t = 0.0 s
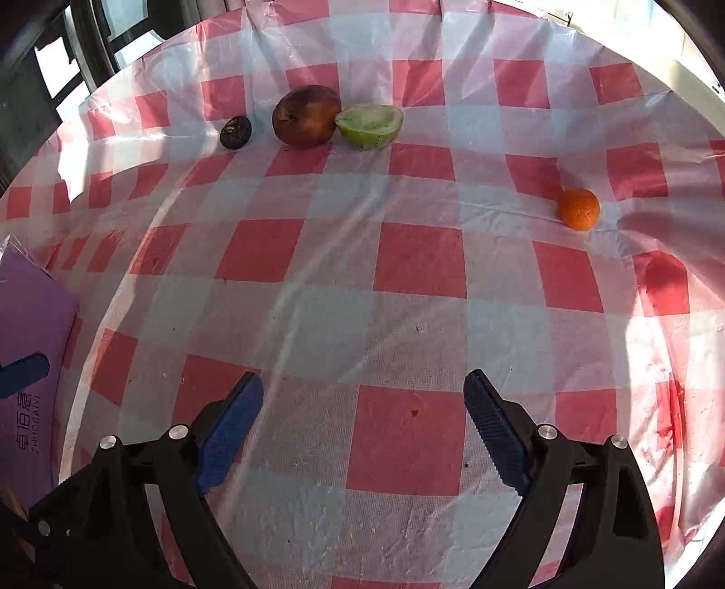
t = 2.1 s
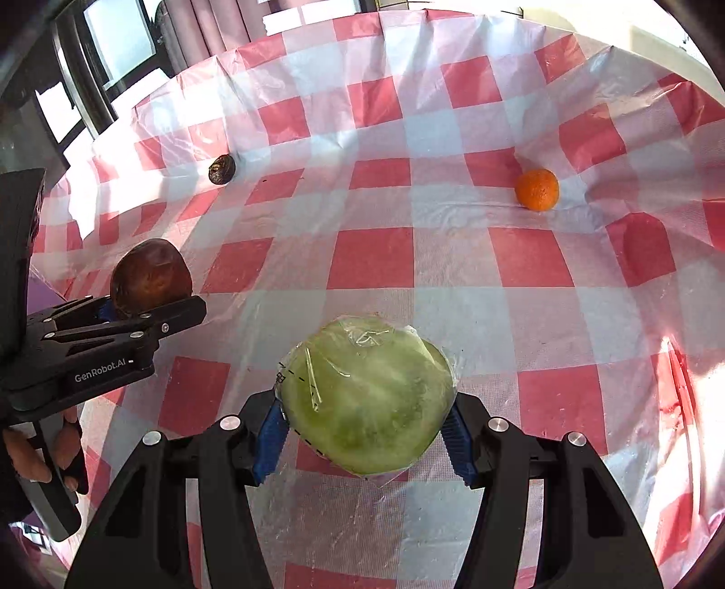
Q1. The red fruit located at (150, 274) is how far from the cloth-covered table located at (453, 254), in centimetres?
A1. 19.4

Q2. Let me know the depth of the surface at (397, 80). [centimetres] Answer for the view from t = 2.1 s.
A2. 23.1

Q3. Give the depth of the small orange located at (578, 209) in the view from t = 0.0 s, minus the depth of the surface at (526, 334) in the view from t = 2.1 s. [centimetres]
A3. 2.1

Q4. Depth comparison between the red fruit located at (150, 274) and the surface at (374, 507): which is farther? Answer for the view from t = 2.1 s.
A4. red fruit located at (150, 274)

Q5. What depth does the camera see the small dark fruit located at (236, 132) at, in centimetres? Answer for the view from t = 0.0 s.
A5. 24.3

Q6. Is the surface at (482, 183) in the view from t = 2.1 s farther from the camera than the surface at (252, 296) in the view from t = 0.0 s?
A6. yes

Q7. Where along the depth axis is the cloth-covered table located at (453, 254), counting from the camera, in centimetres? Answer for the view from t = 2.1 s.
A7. 18.1

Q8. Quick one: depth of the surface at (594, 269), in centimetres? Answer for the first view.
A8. 16.4

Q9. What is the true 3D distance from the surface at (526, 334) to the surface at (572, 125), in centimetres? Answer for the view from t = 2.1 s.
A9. 18.2

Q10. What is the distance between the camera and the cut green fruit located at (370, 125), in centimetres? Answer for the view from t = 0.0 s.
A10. 20.6

